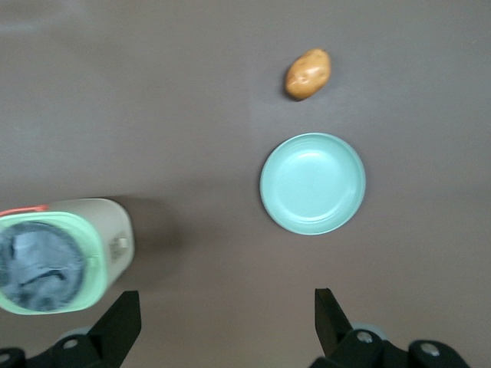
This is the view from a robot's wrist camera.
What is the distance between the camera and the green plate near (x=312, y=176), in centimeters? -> 58.3 cm.
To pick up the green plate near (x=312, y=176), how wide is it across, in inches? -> 8.1 in.
